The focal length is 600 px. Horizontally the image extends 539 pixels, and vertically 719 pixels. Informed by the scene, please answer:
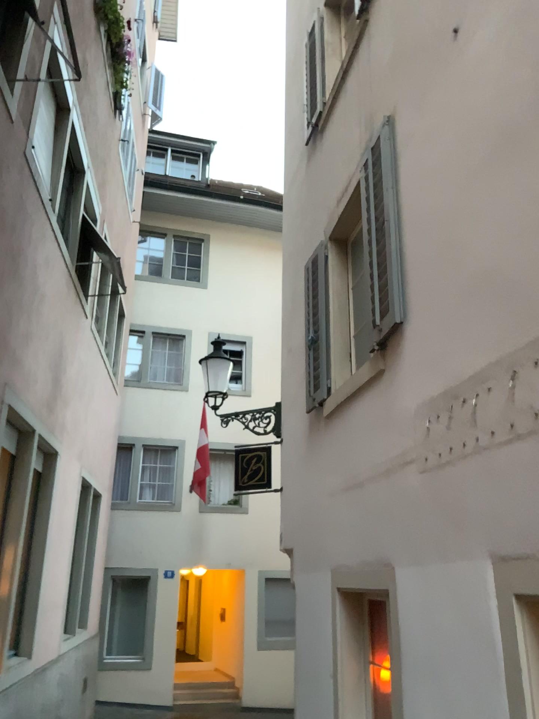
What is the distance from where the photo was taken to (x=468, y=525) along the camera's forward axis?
2.71 metres

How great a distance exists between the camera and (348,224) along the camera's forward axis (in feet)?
16.3

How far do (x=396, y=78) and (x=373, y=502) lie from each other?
9.40ft

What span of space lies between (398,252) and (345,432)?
1.56m

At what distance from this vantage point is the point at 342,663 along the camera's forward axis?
4414 mm

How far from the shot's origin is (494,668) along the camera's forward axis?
8.07 ft

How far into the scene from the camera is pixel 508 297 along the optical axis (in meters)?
2.56

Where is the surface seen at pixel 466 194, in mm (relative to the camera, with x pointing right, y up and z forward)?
(983, 786, 2990)

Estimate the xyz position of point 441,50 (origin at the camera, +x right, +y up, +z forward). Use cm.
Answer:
(99, 173, 346)

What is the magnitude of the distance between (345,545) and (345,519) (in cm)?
18

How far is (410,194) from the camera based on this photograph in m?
3.70

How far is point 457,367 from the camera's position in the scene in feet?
9.71

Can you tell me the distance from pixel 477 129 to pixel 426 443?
161 centimetres

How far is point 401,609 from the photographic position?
3.31 metres

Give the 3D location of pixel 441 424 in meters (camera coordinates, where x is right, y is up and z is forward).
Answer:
(0.88, -0.37, 3.06)

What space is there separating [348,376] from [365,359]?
0.56 meters

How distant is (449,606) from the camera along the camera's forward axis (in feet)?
9.20
